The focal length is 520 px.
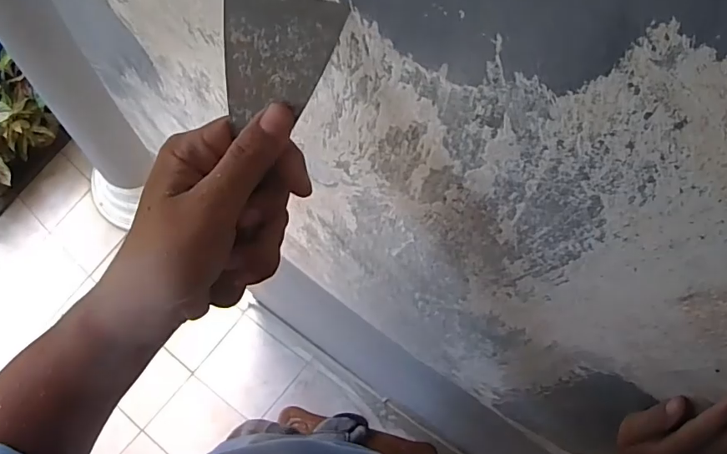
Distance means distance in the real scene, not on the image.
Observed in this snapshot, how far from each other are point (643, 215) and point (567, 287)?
0.335ft

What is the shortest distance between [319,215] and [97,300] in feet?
0.863

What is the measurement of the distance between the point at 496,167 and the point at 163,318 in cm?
17.5

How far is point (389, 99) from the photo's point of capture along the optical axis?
24.9 centimetres

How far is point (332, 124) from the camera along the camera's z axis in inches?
12.17

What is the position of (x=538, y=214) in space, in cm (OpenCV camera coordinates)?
(8.8, -0.4, 24.7)

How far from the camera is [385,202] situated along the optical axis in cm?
35.6

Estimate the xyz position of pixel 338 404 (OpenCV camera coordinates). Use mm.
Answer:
(-69, 598, 1658)

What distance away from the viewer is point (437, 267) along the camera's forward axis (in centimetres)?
39.1

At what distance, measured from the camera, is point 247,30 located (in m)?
0.218

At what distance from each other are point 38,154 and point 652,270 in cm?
219.1

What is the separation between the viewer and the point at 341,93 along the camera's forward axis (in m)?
0.271

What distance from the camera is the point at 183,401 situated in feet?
5.392

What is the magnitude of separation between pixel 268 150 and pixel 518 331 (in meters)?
0.265

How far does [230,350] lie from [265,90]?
1.641m

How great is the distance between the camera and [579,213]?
0.224 metres

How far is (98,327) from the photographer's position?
0.227 meters

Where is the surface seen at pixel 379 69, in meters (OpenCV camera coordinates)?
(0.008, -0.072, 0.229)
